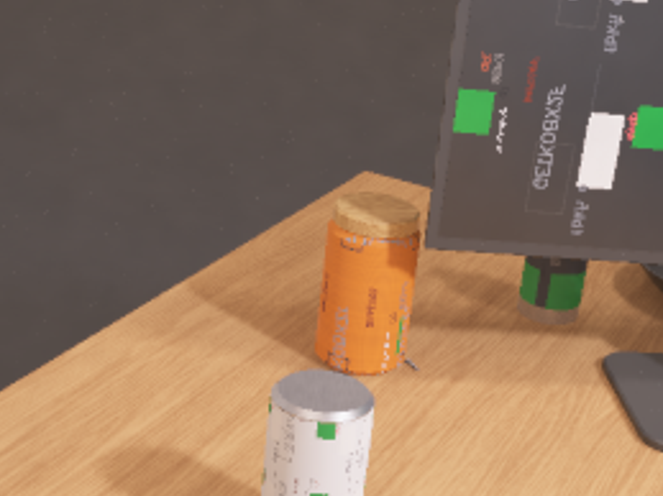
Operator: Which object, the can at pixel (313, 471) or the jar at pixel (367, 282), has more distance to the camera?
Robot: The jar.
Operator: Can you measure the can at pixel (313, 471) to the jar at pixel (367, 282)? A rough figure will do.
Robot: About 0.3 m.
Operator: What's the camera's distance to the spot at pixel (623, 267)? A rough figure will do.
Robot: About 1.5 m.
